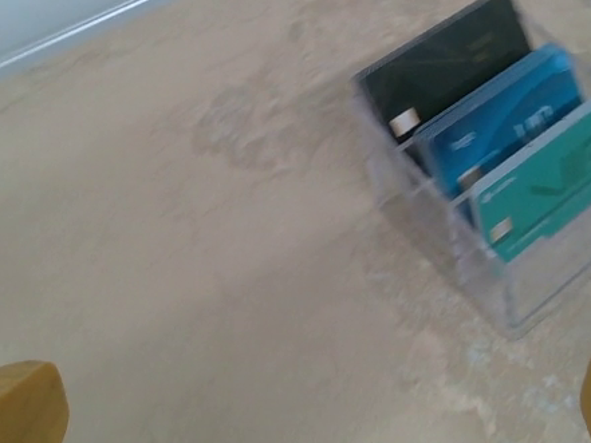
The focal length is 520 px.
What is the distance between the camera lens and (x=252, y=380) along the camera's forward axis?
0.243m

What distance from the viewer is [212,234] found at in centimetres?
28.5

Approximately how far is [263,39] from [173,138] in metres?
0.099

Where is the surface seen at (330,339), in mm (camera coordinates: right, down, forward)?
(16, 55, 247)

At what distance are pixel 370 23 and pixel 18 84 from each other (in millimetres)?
255

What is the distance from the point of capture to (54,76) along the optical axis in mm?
371

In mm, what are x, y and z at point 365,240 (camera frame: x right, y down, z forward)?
(36, 9, 270)

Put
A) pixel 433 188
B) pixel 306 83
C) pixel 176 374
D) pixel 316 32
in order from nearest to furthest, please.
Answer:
pixel 433 188 → pixel 176 374 → pixel 306 83 → pixel 316 32

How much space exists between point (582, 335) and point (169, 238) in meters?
0.208

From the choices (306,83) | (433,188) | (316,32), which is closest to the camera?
(433,188)

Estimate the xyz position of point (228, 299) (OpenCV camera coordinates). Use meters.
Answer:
(-0.033, 0.038, 0.265)

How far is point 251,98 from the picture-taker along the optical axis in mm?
332

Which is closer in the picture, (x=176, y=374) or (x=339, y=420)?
(x=339, y=420)

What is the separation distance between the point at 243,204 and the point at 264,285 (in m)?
0.051

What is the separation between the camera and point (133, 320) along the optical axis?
267mm

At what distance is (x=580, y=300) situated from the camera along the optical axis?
0.780ft

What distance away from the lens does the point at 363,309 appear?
252 mm

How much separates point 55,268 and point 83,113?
4.51 inches

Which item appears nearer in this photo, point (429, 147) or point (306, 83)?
point (429, 147)

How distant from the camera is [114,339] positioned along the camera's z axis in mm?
264

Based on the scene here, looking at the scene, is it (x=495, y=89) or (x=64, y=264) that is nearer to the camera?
(x=495, y=89)

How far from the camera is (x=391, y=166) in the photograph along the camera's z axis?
242 millimetres

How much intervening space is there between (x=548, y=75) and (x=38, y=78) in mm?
335
